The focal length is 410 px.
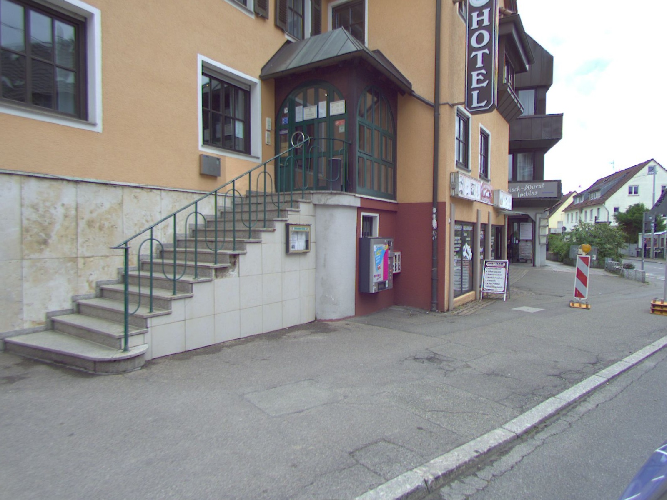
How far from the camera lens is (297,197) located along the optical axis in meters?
6.94

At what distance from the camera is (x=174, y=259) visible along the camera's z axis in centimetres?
620

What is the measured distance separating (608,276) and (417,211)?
39.9 feet

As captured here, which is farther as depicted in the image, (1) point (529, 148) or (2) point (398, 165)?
(1) point (529, 148)

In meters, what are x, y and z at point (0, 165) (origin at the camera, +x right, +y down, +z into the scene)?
(-3.89, -0.95, 4.87)

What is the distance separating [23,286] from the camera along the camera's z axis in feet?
16.8

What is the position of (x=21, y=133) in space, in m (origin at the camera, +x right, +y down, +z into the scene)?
(-3.77, -1.35, 5.02)

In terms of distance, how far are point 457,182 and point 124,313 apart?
6780 millimetres

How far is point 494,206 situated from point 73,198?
10694 mm

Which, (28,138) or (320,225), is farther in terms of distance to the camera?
(320,225)

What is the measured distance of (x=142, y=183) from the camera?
631cm

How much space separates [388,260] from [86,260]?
5248 mm

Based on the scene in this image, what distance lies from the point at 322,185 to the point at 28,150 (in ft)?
15.1

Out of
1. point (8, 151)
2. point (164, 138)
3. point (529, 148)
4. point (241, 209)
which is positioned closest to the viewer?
point (8, 151)

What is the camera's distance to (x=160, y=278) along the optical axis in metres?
5.50

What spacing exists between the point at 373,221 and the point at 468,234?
3.48m

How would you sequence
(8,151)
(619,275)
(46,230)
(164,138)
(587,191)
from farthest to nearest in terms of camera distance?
(587,191) > (619,275) > (164,138) > (46,230) > (8,151)

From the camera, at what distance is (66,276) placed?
5.52 m

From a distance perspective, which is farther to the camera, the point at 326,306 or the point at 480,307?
the point at 480,307

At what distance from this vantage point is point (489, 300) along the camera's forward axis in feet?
34.2

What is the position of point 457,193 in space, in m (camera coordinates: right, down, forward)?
(2.67, -1.18, 8.83)

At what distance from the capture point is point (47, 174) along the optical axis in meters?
5.26

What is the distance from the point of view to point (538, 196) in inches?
734
